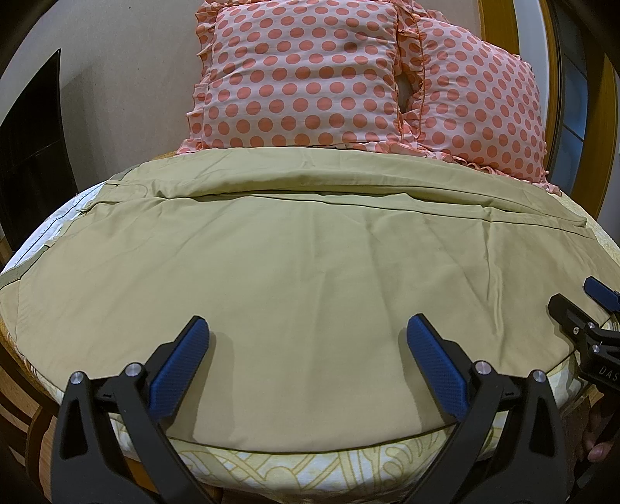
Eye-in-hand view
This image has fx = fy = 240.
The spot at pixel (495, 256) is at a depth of 158 millimeters.
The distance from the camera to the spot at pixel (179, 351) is 78 millimeters.
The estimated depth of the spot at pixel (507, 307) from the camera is 116 millimeters.
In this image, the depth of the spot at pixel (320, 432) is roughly 73 millimeters.
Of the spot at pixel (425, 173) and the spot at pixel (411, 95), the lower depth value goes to the spot at pixel (425, 173).
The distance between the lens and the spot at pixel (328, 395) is 86 millimeters.
